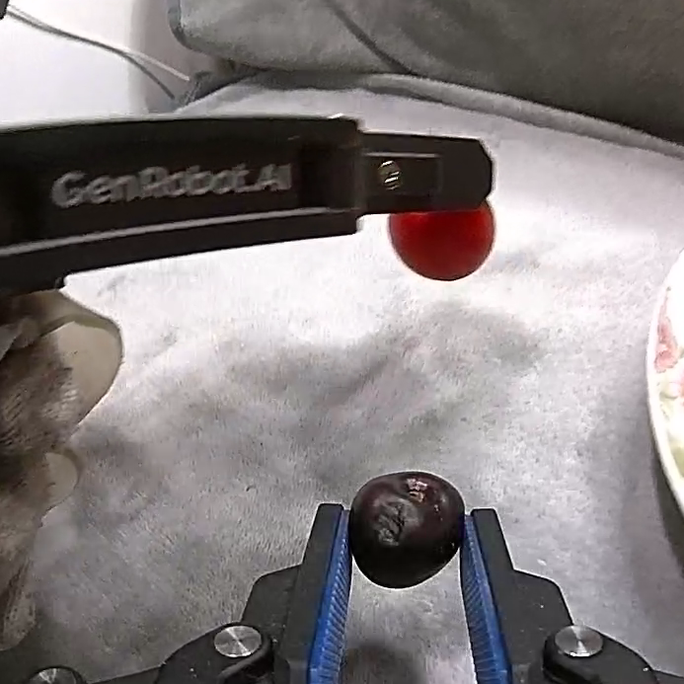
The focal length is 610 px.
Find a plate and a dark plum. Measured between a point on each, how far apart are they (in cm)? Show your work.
Plate: pixel (682, 381), depth ≈ 14.4 cm
Dark plum: pixel (406, 529), depth ≈ 11.8 cm
Offset across the image ≈ 7.7 cm
Depth offset = 14.4 - 11.8 = 2.6 cm
Distance = sqrt(offset across the image^2 + depth offset^2) = sqrt(7.7^2 + 2.6^2) = 8.1 cm
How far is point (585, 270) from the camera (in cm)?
21.5
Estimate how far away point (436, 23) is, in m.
0.306
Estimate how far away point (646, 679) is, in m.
0.067
